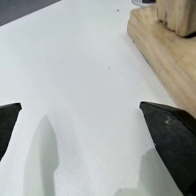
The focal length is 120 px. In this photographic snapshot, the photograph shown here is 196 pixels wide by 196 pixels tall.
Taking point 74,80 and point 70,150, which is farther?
point 74,80

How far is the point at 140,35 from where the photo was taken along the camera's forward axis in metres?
0.14

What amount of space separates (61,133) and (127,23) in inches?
6.19

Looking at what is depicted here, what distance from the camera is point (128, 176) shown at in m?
0.08

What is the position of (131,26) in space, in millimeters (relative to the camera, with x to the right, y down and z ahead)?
(41, -88, 158)

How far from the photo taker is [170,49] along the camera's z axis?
106 mm

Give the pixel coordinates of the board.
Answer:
(171,61)

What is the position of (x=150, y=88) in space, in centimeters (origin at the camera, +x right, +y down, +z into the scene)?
(4.8, -0.9, 11.9)

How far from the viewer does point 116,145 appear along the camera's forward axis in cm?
9.0

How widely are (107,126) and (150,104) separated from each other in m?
0.04

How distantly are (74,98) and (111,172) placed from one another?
71 mm

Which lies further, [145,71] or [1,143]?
[145,71]

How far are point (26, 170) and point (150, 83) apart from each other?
128mm

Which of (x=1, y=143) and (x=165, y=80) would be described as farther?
(x=165, y=80)

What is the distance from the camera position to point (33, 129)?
0.345 ft

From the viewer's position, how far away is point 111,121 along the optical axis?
0.10 m

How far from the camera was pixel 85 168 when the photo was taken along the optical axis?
0.08m

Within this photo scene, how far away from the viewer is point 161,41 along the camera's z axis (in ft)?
0.38
